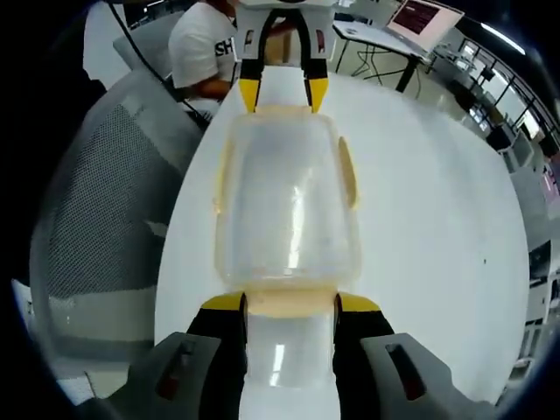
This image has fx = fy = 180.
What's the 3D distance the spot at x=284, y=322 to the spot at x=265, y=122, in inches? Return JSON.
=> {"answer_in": 8.9}
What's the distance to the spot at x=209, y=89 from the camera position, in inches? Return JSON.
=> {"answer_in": 17.9}
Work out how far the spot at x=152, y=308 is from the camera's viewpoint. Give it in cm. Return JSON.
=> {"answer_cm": 21.0}
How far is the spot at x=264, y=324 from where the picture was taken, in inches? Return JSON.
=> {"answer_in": 7.2}
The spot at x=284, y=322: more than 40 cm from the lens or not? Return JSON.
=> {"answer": false}
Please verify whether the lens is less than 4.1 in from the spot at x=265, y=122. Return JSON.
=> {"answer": false}
